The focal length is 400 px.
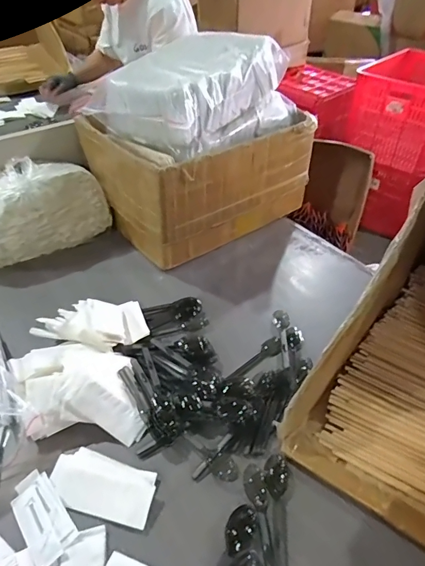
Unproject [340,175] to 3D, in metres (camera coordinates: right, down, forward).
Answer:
(0.541, -0.454, 1.696)

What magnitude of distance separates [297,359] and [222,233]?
0.319m

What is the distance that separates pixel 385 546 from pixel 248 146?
2.045 feet

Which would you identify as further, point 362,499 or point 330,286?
point 330,286

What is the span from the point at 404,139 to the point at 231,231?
1.241m

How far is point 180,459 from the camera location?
0.507 meters

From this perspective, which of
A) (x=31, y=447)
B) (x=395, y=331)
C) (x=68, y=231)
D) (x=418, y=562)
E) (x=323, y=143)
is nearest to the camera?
(x=418, y=562)

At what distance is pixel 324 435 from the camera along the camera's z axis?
0.523 metres

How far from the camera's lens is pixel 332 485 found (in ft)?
1.560

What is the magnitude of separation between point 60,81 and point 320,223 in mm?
1072

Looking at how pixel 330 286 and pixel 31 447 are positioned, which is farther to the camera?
pixel 330 286

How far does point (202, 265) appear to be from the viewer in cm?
80.3

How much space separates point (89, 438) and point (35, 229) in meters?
0.428

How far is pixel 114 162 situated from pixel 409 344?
590mm

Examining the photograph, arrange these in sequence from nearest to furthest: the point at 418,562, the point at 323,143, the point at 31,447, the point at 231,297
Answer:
1. the point at 418,562
2. the point at 31,447
3. the point at 231,297
4. the point at 323,143

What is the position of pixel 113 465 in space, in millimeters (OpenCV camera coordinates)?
(-121, 223, 490)

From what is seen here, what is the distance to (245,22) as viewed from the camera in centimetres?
171.6

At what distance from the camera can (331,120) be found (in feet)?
6.062

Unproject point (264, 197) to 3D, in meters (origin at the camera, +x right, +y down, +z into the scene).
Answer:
(0.107, -0.178, 0.832)

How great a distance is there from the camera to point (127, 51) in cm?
132.1

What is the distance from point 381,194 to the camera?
1795 mm

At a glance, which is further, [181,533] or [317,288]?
[317,288]

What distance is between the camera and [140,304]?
0.719m
